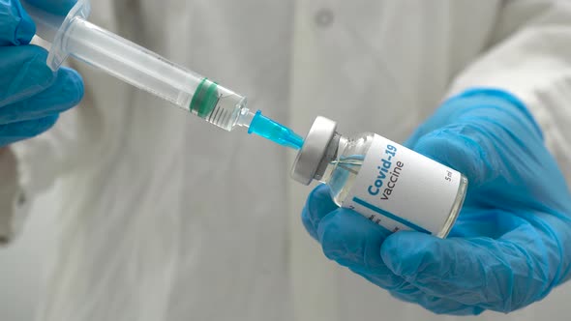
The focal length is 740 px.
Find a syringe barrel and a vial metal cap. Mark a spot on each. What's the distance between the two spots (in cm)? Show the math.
Syringe barrel: pixel (130, 62), depth ~ 23.0 cm
Vial metal cap: pixel (313, 150), depth ~ 21.4 cm
Difference across the image ~ 6.2 cm
Depth difference = 23.0 - 21.4 = 1.6 cm
Straight-line distance = sqrt(difference across the image**2 + depth difference**2) = sqrt(6.2**2 + 1.6**2) = 6.4 cm
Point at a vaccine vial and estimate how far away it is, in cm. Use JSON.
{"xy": [382, 179], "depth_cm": 20.8}
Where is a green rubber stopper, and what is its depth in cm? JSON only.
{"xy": [204, 99], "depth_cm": 23.0}
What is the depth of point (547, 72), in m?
0.297
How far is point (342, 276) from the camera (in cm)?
28.8
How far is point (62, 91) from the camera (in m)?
0.244
